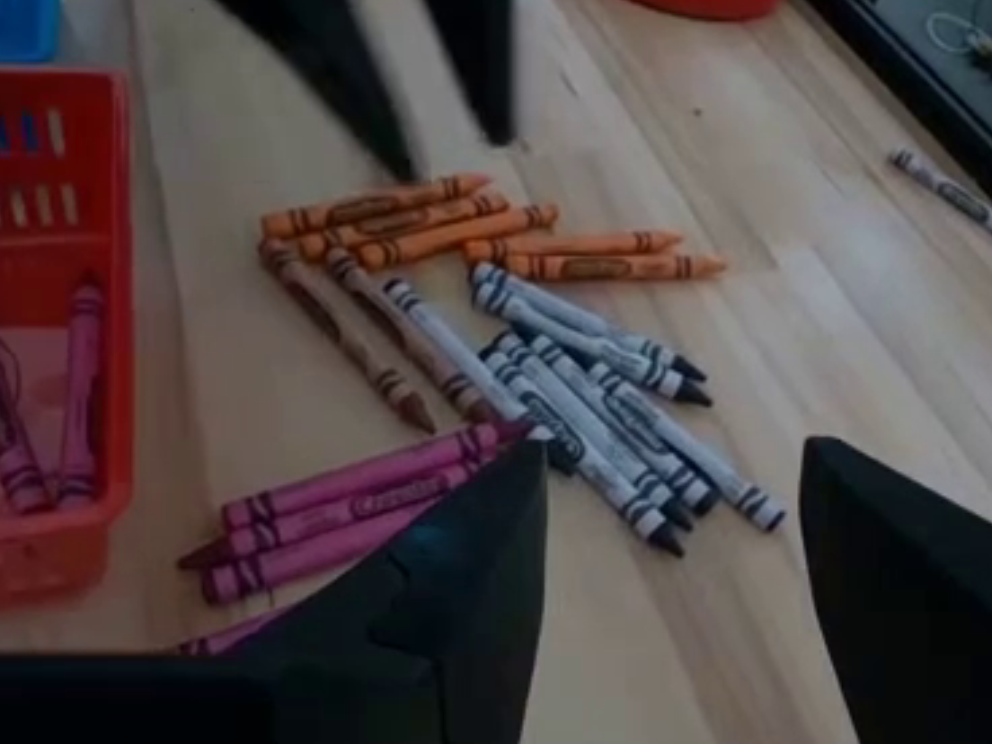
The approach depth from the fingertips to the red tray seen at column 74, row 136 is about 167 mm.
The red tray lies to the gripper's left.
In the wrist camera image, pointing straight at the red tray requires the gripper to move up.
